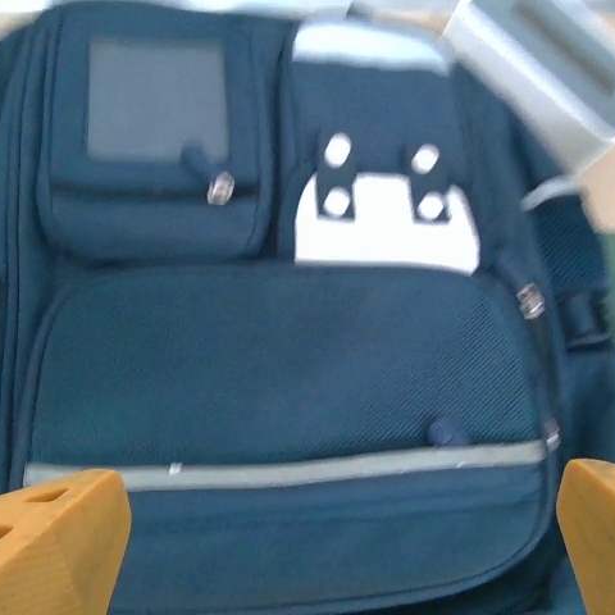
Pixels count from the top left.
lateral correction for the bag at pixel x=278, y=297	Left
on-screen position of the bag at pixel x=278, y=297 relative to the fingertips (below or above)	Above
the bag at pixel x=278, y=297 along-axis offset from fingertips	6.3 in
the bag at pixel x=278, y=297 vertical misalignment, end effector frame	Down: 1.4 in
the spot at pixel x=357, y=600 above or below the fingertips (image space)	Below
